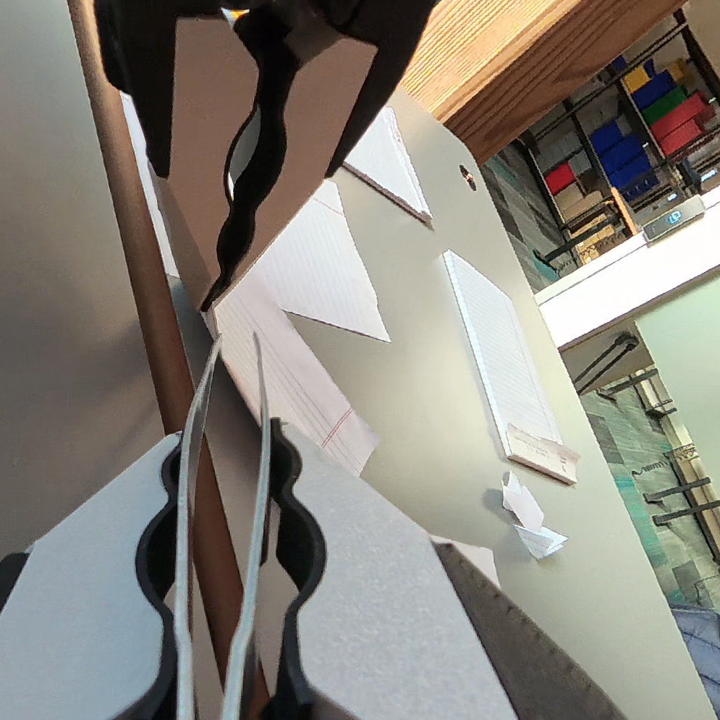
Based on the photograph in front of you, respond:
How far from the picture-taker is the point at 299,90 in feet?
0.63

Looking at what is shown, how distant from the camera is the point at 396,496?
321 millimetres

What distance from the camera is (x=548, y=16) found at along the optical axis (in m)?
0.96

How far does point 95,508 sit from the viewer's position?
0.09 m

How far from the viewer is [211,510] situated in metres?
0.21

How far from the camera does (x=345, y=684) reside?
2.61 inches

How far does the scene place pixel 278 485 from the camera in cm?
12.3

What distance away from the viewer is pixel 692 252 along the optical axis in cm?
208.6

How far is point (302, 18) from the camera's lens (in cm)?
19.1
